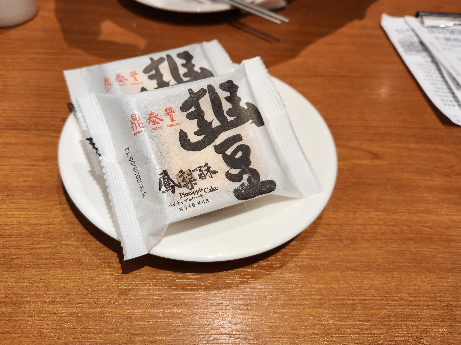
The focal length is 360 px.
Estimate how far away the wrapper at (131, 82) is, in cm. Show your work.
Edges: (76, 118), (234, 68)
Physical size ≈ 10.2 cm
Size in pixels = sqrt((234 - 76)^2 + (118 - 68)^2) = 166 px
Distance from the camera = focal length * physical size / size in pixels = 360 * 10.2 / 166 = 22.1 cm
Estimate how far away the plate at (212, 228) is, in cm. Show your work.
Edges: (69, 196), (336, 148)
Physical size ≈ 16.3 cm
Size in pixels = sqrt((336 - 69)^2 + (196 - 148)^2) = 271 px
Distance from the camera = focal length * physical size / size in pixels = 360 * 16.3 / 271 = 21.7 cm
